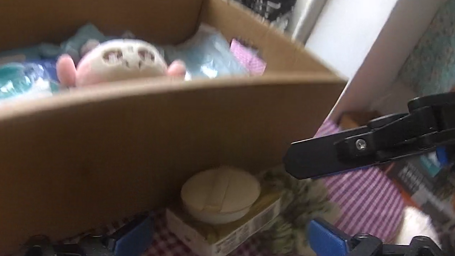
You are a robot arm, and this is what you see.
I'm trying to figure out the layout here. Is the fuzzy grey-green cloth at pixel column 298, row 203 on the left or the right of the cardboard box at pixel column 144, row 135 in the photo? -> right
The pink plush doll doesn't move. Which way, right or left, does the small carton at pixel column 226, row 232 need to travel in the image to reach it? -> left
in this photo, which way does the pink plush doll have to slide to end up at the cream round puff: right or left? -> right
Compared to the small carton at pixel column 226, row 232, which way vertically is the cardboard box at pixel column 144, row 135 in the image, down or up? -> up
